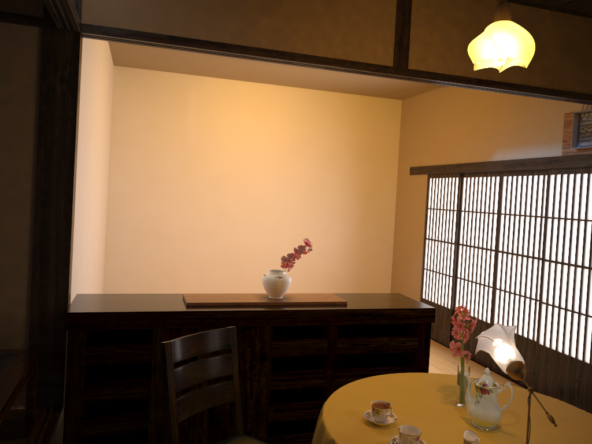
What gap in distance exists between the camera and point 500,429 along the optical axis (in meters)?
2.18

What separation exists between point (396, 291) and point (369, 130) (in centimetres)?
226

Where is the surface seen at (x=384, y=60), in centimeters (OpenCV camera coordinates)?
(56, -93, 323)

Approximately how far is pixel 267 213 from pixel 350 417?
4.59m

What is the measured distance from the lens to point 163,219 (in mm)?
6313

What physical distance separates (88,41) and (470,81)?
8.38 ft

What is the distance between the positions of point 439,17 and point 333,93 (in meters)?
3.60

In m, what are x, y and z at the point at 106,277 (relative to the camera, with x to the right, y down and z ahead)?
(-2.27, 0.84, 6.15)

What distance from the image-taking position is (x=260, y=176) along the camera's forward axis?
6.65m

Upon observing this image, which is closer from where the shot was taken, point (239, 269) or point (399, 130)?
point (239, 269)

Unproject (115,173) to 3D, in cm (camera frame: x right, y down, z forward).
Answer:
(-216, -40, 614)

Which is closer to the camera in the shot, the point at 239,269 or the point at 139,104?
the point at 139,104

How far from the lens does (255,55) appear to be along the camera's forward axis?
299cm

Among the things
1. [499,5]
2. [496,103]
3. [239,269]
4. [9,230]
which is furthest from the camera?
[239,269]

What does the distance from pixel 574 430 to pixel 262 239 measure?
479 cm

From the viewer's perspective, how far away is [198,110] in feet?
21.0

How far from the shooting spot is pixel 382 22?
10.6 feet

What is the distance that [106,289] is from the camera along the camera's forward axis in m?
6.16

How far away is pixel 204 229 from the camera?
6462 mm

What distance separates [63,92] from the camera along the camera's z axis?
2700mm

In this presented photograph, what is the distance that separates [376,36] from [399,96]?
12.8 feet

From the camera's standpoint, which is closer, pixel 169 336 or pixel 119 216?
pixel 169 336

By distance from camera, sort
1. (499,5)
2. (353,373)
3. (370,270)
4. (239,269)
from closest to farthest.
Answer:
(499,5) → (353,373) → (239,269) → (370,270)
